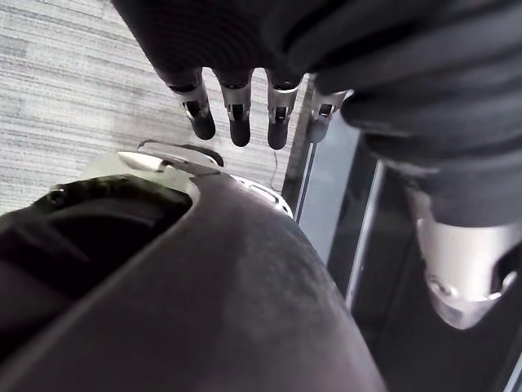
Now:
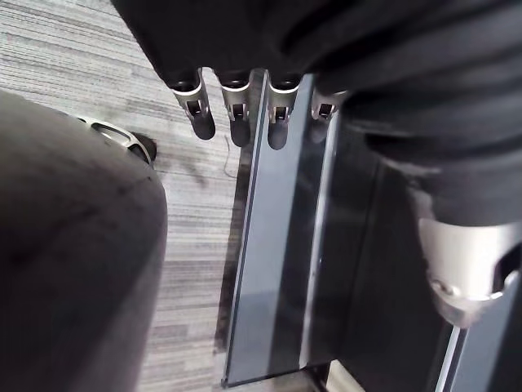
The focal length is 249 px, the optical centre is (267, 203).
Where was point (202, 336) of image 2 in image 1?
hidden
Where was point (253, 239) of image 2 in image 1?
hidden
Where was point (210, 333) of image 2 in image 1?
hidden
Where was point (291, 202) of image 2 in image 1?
[339, 209]
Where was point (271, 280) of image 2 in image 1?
hidden
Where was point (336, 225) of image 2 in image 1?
[381, 233]
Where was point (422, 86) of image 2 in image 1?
on the gripper
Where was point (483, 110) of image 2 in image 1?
on the gripper
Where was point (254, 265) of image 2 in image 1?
hidden
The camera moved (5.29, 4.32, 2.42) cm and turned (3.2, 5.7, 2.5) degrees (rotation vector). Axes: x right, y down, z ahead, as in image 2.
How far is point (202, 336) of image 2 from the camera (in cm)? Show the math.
In image 1: hidden, so can't triangulate
Depth by eye ≈ 66.5 cm
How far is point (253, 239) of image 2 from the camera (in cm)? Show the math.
In image 1: hidden, so can't triangulate
Depth by eye ≈ 54.0 cm
